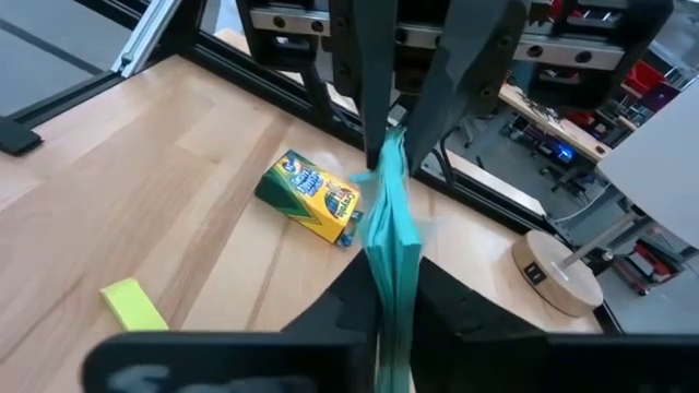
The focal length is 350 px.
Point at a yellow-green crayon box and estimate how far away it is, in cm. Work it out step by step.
Pixel: (299, 189)
Opposite edges: (269, 170), (350, 219)
Size in pixels = √((350 - 269)² + (219 - 170)²) = 95 px
True size ≈ 9.6 cm
Distance = focal length × true size / size in pixels = 350 × 9.6 / 95 = 35.4 cm
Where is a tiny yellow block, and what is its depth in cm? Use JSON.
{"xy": [137, 314], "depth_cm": 22.6}
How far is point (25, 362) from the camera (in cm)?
18.7
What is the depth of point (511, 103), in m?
2.23
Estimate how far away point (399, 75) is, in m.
0.17
